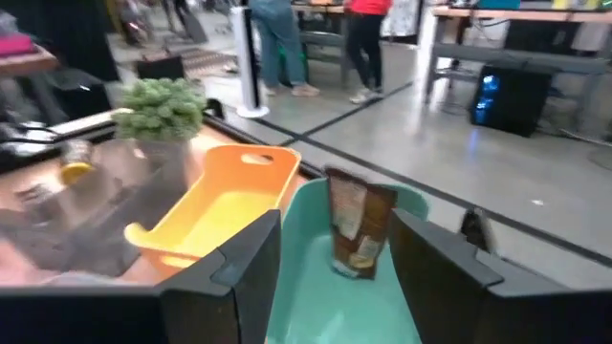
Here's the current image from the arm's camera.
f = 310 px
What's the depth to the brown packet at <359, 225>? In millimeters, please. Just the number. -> 318
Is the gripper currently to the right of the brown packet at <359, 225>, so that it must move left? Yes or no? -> no
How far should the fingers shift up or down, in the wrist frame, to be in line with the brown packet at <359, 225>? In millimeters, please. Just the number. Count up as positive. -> -107
